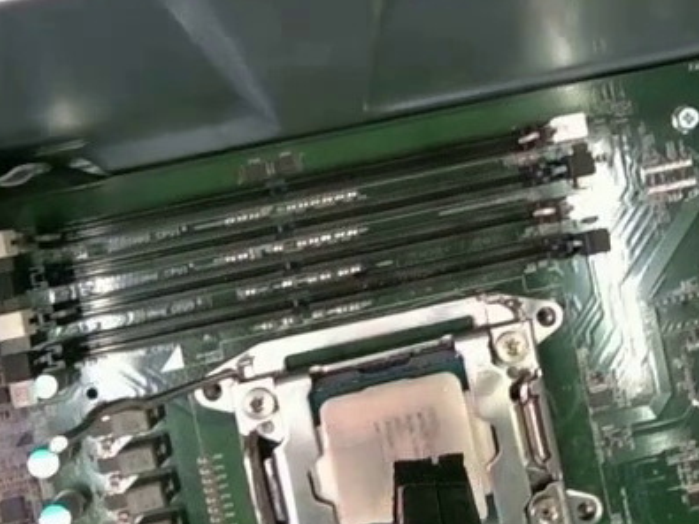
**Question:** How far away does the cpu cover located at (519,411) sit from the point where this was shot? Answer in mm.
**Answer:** 192 mm

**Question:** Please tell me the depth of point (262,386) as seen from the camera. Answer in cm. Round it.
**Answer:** 19 cm

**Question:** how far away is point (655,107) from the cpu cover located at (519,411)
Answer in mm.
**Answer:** 95 mm

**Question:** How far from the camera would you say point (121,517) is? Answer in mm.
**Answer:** 196 mm

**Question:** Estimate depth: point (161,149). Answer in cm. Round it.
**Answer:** 18 cm

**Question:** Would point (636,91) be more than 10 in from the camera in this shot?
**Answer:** nope

